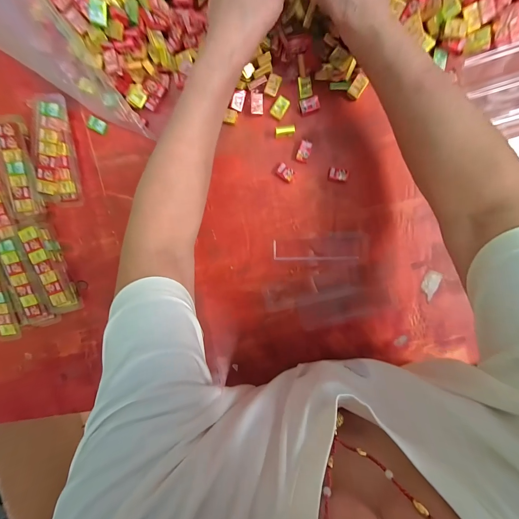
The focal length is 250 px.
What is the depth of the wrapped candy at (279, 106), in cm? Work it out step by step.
Edges: (286, 98), (274, 118)
Actual size ≈ 3.1 cm
Size in the image = sqrt((286 - 274)^2 + (118 - 98)^2) = 23 px
Distance from the camera = focal length * actual size / size in the image = 250 * 3.1 / 23 = 33.7 cm
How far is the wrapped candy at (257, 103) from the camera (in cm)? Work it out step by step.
Edges: (256, 92), (257, 115)
Actual size ≈ 3.0 cm
Size in the image = sqrt((257 - 256)^2 + (115 - 92)^2) = 23 px
Distance from the camera = focal length * actual size / size in the image = 250 * 3.0 / 23 = 32.6 cm
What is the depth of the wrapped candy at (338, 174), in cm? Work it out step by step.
Edges: (328, 173), (348, 176)
Actual size ≈ 2.8 cm
Size in the image = sqrt((348 - 328)^2 + (176 - 173)^2) = 20 px
Distance from the camera = focal length * actual size / size in the image = 250 * 2.8 / 20 = 35.0 cm
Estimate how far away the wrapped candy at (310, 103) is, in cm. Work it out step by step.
Edges: (299, 108), (319, 101)
Actual size ≈ 2.7 cm
Size in the image = sqrt((319 - 299)^2 + (108 - 101)^2) = 21 px
Distance from the camera = focal length * actual size / size in the image = 250 * 2.7 / 21 = 32.1 cm
